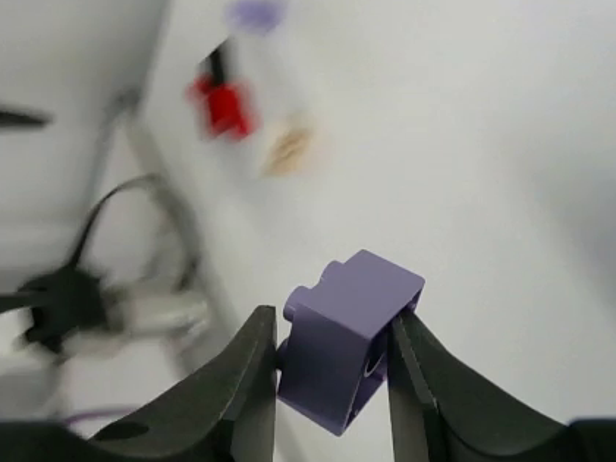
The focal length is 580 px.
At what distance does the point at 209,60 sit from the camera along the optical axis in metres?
0.583

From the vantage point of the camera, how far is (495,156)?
1.081 ft

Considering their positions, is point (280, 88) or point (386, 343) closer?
point (386, 343)

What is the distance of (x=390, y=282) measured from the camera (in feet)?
0.445

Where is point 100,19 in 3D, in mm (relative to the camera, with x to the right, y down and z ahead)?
(-260, -266, 740)

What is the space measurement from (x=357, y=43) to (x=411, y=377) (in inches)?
14.27

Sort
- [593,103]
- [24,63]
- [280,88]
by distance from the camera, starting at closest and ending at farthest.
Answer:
[593,103], [280,88], [24,63]

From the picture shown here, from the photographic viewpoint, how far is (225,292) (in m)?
0.590

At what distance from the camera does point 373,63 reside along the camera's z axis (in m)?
0.406

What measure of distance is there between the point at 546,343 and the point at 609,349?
3.5 cm

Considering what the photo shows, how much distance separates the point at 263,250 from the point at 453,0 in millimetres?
274

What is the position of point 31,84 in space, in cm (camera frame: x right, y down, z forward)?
(-35.5, -18.9, 76.4)

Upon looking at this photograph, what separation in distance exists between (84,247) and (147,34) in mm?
321

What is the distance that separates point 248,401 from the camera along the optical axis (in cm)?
8.6

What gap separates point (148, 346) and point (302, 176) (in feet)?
1.205

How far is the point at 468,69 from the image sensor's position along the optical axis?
34.1cm

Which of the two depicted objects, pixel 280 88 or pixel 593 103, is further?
pixel 280 88

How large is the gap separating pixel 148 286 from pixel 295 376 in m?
0.526

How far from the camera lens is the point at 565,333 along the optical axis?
0.299m

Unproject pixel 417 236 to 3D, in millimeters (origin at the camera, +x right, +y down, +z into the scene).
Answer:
(73, 4, 380)

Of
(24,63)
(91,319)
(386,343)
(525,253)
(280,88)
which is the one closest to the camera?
(386,343)

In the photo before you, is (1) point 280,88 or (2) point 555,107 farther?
(1) point 280,88

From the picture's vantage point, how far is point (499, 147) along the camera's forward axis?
327 mm
